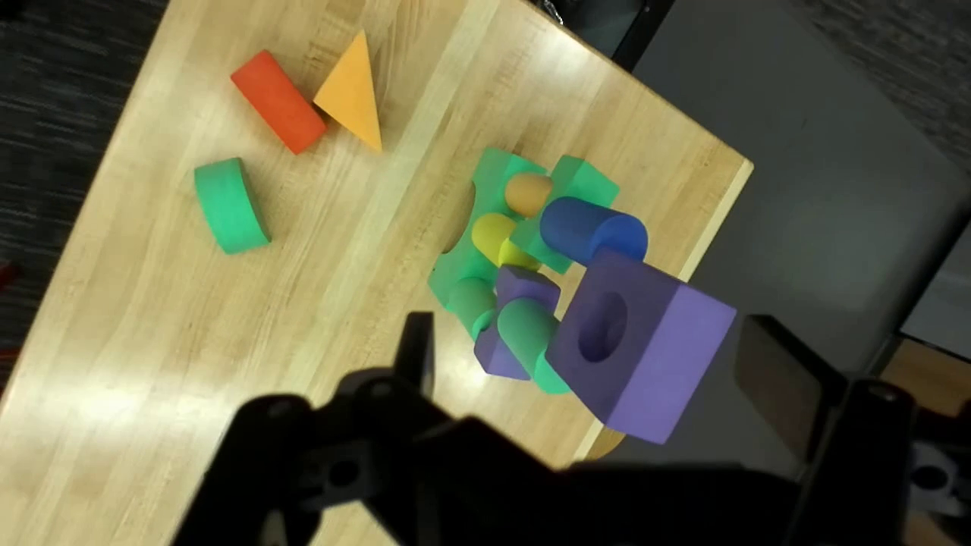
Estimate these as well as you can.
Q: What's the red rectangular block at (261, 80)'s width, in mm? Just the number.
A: 35
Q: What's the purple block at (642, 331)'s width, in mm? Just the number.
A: 80
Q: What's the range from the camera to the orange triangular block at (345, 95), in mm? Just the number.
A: 464
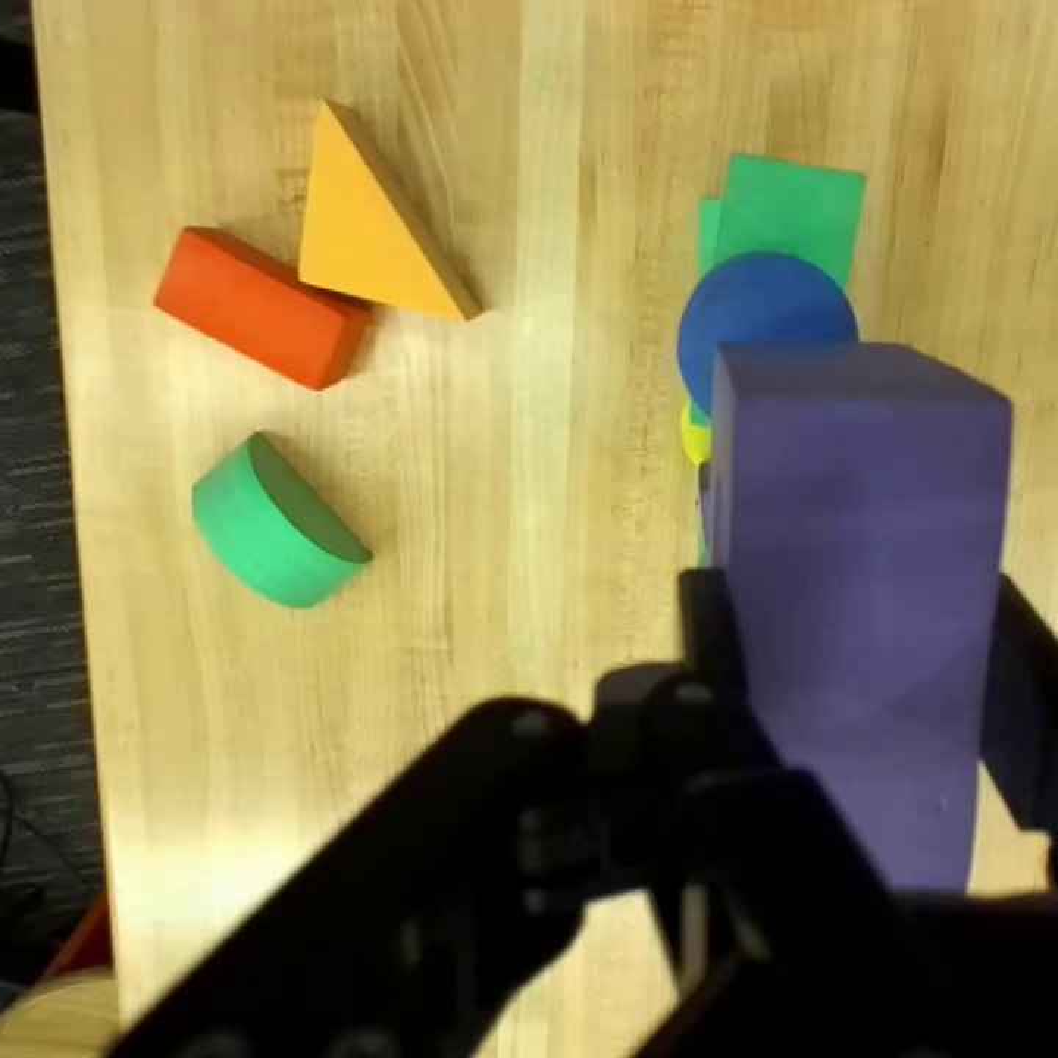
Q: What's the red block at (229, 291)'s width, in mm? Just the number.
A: 41
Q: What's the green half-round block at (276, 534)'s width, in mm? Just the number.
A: 52
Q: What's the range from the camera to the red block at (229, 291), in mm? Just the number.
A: 446
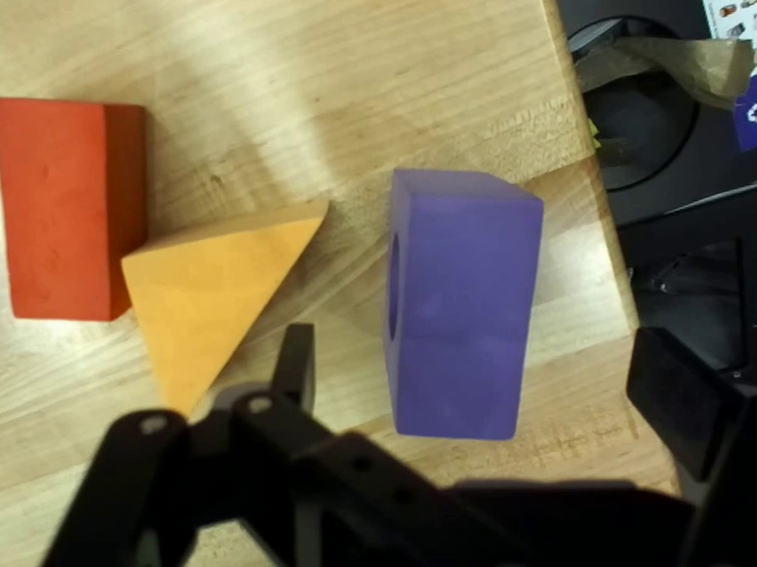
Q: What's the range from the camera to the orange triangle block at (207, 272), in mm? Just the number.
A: 207
